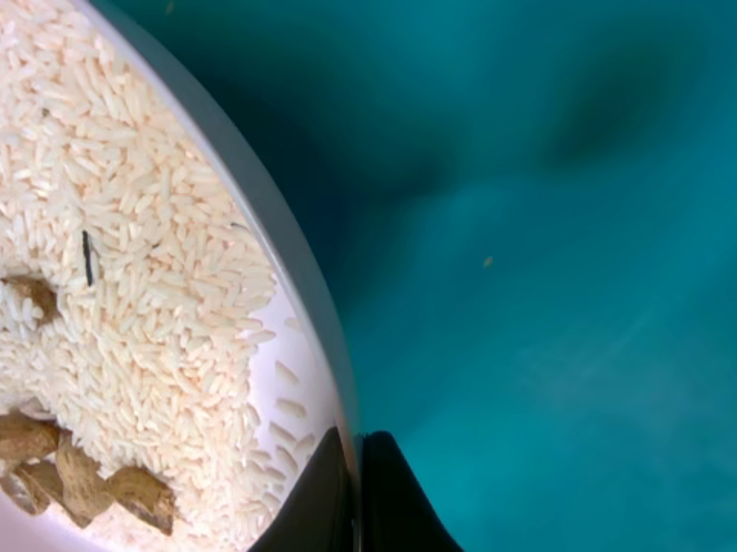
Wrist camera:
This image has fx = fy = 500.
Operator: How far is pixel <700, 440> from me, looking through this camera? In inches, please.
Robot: It's roughly 5.3 inches from the lens.
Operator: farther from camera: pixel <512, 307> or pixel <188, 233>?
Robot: Pixel <512, 307> is the more distant one.
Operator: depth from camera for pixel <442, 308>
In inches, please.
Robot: That's 5.8 inches.
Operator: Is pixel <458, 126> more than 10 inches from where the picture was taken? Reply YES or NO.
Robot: NO.
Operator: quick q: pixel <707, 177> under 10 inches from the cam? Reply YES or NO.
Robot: YES.
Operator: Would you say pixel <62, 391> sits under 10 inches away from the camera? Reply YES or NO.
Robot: YES.
